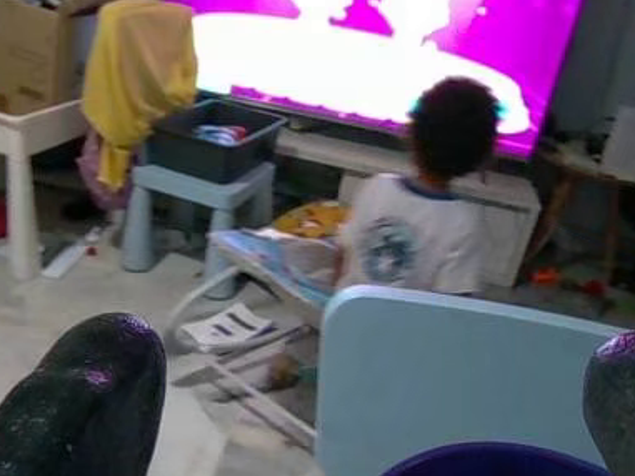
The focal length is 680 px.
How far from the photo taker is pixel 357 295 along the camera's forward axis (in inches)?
20.33

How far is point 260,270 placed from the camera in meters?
1.127

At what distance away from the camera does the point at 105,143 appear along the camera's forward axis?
141.6cm

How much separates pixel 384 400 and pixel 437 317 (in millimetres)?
80

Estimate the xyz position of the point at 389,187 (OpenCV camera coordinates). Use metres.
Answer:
(0.125, -0.087, 1.183)

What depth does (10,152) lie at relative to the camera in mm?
1333

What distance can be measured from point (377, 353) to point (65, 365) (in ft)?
1.488

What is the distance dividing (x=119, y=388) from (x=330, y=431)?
47.6 cm

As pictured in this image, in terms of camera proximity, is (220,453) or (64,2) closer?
(220,453)

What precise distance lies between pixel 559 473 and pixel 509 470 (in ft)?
0.104

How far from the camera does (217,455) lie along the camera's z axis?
1.084 meters

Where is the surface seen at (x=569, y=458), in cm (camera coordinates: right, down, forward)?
(16.3, 14.2, 42.1)

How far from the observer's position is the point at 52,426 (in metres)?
0.066

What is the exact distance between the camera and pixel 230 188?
145.3 cm

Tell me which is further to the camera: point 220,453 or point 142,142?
point 142,142

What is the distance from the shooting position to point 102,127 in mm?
1395

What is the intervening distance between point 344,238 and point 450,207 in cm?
21.1

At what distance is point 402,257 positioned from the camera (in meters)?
1.180

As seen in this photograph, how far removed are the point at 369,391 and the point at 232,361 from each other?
81.4cm

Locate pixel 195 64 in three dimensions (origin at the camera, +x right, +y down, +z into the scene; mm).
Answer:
(-280, -399, 1600)
